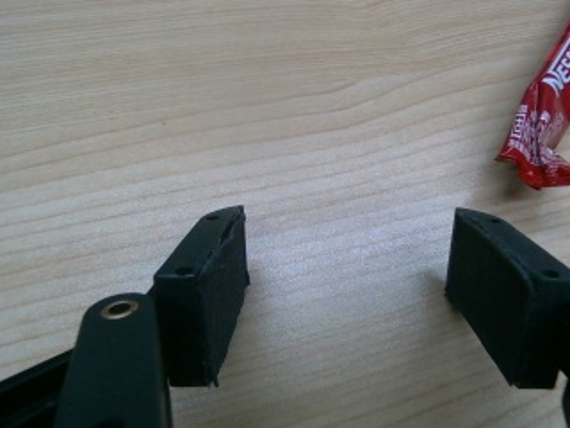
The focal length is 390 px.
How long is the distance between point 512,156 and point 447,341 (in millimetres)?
57

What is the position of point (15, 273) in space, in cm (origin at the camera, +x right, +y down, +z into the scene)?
(-7.7, 1.7, 11.5)

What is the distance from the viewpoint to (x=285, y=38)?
0.163 meters

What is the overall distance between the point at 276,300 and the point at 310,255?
0.016 m

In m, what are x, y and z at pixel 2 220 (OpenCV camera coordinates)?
(-0.086, 0.002, 0.124)

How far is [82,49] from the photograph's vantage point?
164 millimetres

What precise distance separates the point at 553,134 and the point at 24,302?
0.536ft

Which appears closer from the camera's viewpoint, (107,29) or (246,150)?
(246,150)

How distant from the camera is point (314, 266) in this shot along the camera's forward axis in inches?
4.38

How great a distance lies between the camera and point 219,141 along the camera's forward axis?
0.446 feet

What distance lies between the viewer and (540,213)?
0.116 m

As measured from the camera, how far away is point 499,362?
72mm

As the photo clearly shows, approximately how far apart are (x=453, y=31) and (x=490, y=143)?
2.49 inches

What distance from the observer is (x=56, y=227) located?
4.80 inches

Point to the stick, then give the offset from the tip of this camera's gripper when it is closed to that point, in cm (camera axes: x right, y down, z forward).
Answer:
(558,107), offset (7.1, -4.2, 0.5)

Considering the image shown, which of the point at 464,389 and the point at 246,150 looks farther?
the point at 246,150

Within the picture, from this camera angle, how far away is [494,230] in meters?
0.078

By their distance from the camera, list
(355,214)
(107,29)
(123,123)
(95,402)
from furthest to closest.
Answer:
(107,29) → (123,123) → (355,214) → (95,402)
